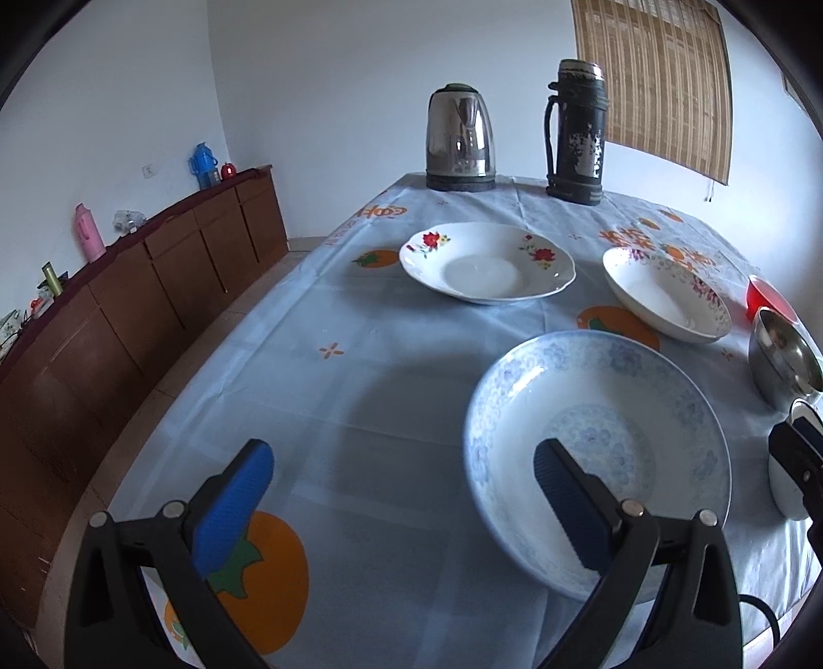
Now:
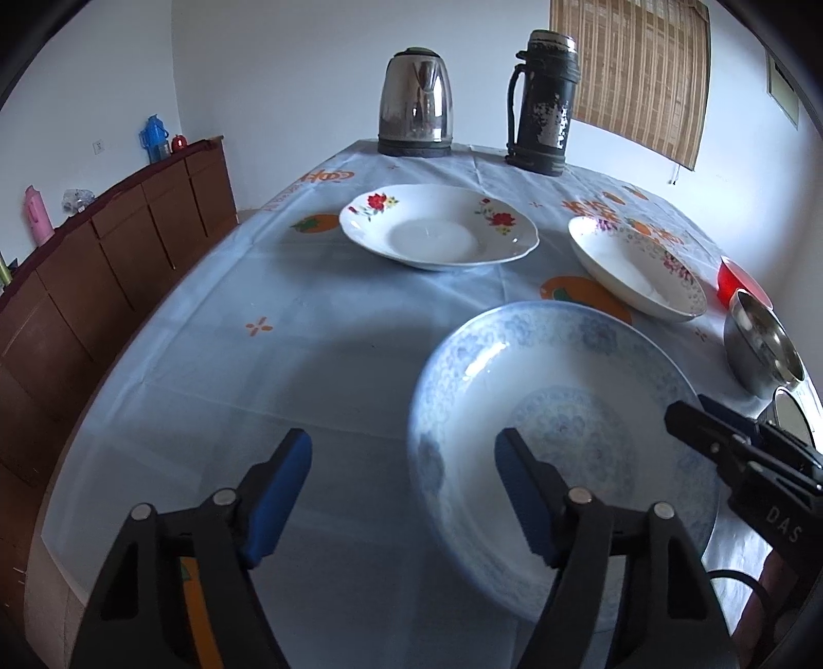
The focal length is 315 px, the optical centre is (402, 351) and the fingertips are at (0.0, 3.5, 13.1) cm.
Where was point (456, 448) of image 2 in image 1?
[501, 451]
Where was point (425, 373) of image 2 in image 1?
[477, 391]
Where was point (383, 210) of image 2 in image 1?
[437, 248]
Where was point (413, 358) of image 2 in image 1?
[467, 379]
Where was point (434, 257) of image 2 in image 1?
[484, 292]
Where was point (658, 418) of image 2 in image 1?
[676, 432]
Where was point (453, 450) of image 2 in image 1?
[499, 453]
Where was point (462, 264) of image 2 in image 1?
[507, 298]
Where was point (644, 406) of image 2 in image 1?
[664, 421]
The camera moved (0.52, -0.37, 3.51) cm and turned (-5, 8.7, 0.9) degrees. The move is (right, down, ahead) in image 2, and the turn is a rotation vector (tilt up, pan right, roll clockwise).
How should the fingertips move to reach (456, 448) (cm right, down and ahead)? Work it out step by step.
Same point in image 1: (501, 451)
Lens distortion: too large to triangulate
Depth by eye ≈ 13.8 cm
Right of the camera ≈ 2.5 cm
Down from the camera ≈ 4.4 cm
Offset = (right, down, depth) - fingertips = (2.5, 4.4, 13.8) - (0.0, 3.5, 13.1) = (2.5, 0.9, 0.7) cm
Would the fingertips close on that exact spot? maybe
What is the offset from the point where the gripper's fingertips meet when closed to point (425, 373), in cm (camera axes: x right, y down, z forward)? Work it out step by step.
Same point in image 1: (477, 391)
Lens distortion: small
With the camera's turn undone = (477, 391) rotated by (5, -8.7, -0.9) degrees = (428, 362)
Disparity in y = 362 - 373 = -11 px
Pixels from centre = 362 - 351 = 11 px
Depth = (focal length · move down - pixels from centre · move ahead) / disparity = (315 · (-0.37) - 11 · 3.51) / (-11) = (-116.55 - 38.61) / (-11) = -155.16 / (-11) = 14.1 cm
Right of the camera = (x - centre x) · depth / focal length = (425 - 402) · 14.1 / 315 = 1.0 cm
Down from the camera = (y - centre y) · depth / focal length = (373 - 351) · 14.1 / 315 = 1.0 cm
Offset = (right, down, depth) - fingertips = (1.0, 1.0, 14.1) - (0.0, 3.5, 13.1) = (1.0, -2.5, 1.0) cm
Would the fingertips close on that exact spot? no
